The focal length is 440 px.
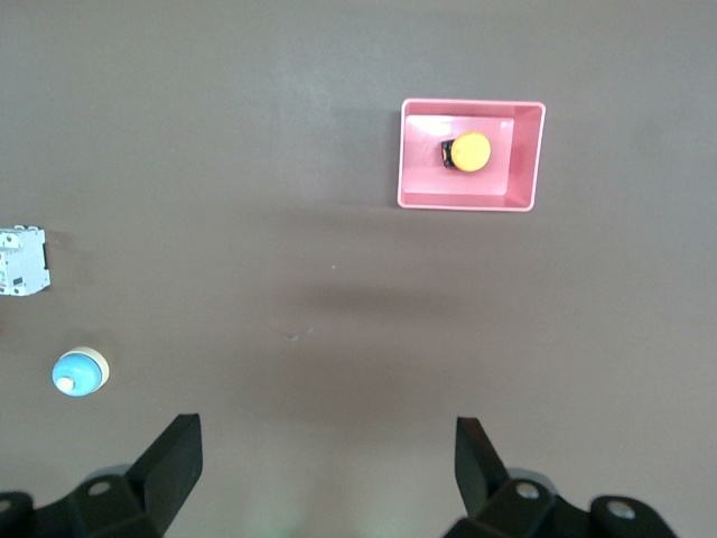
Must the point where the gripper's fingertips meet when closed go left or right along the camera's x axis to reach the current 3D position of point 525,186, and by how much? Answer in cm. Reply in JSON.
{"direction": "right", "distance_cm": 18.9}

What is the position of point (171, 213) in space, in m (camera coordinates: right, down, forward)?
(-0.234, -0.071, 0.533)

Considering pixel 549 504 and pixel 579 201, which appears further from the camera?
pixel 579 201

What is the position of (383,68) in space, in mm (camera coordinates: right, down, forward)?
(25, -228, 488)

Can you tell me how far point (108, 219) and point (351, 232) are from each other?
303mm

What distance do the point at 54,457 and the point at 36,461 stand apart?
2.8 cm

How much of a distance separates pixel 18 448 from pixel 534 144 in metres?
0.807

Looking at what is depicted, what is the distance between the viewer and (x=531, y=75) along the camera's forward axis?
1.600 feet

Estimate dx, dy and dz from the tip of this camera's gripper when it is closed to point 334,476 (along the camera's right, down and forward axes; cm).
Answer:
(-2.9, 24.4, 47.1)

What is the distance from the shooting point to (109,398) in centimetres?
60.5

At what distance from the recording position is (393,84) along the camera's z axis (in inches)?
19.39

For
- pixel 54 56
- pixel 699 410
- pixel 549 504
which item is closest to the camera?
pixel 549 504

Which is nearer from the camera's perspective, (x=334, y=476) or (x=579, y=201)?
(x=579, y=201)

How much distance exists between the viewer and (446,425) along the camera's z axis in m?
0.610

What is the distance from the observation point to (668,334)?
56.9cm

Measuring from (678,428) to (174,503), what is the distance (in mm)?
710

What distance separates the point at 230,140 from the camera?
0.510 m

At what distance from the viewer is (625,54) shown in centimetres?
48.0

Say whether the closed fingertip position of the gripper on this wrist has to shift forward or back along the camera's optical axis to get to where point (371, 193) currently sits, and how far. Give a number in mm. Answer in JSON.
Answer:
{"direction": "forward", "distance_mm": 362}

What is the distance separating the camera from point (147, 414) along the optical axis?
611 millimetres

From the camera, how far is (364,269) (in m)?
0.551

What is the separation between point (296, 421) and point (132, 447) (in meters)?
0.246

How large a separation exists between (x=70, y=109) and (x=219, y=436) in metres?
0.463

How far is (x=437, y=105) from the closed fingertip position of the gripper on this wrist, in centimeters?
37.8

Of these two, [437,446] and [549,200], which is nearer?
[549,200]

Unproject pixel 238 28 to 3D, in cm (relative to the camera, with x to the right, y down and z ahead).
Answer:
(-13.7, -26.9, 47.8)

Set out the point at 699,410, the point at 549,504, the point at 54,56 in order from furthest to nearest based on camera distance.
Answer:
the point at 699,410 > the point at 54,56 > the point at 549,504
